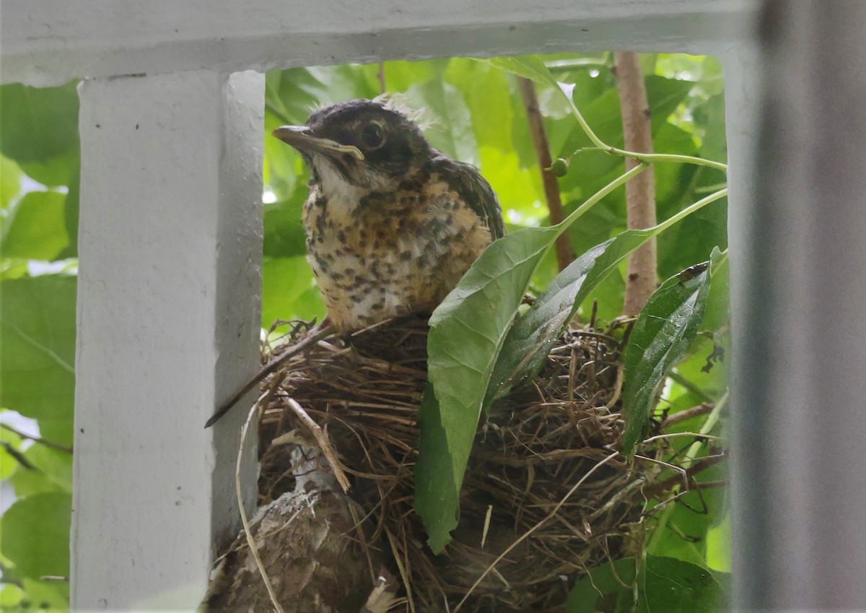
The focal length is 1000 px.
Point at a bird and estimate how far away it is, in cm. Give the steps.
Pixel: (386, 214)
Opposite edges: (339, 103), (429, 312)
Span in pixels = √((429 − 339)² + (312 − 103)²) = 228 px
Physical span ≈ 8.8 cm
Depth = focal length × physical span ÷ span in pixels = 1000 × 8.8 ÷ 228 = 38.6 cm
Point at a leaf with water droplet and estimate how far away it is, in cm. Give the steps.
Pixel: (662, 341)
Opposite edges: (622, 450), (717, 248)
Span in pixels = √((717 − 622)² + (450 − 248)²) = 223 px
Physical span ≈ 6.9 cm
Depth = focal length × physical span ÷ span in pixels = 1000 × 6.9 ÷ 223 = 30.9 cm
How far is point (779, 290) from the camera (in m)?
0.271
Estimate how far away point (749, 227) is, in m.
0.282
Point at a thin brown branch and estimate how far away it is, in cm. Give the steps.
Pixel: (639, 183)
Opposite edges: (628, 51), (639, 311)
Span in pixels = √((639 − 628)² + (311 − 51)²) = 260 px
Physical span ≈ 11.2 cm
Depth = focal length × physical span ÷ span in pixels = 1000 × 11.2 ÷ 260 = 43.1 cm
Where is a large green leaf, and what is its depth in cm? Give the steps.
Pixel: (475, 359)
Opposite edges: (428, 540), (638, 166)
Span in pixels = √((638 − 428)² + (540 − 166)²) = 429 px
Physical span ≈ 13.0 cm
Depth = focal length × physical span ÷ span in pixels = 1000 × 13.0 ÷ 429 = 30.3 cm
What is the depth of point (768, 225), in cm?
27.5
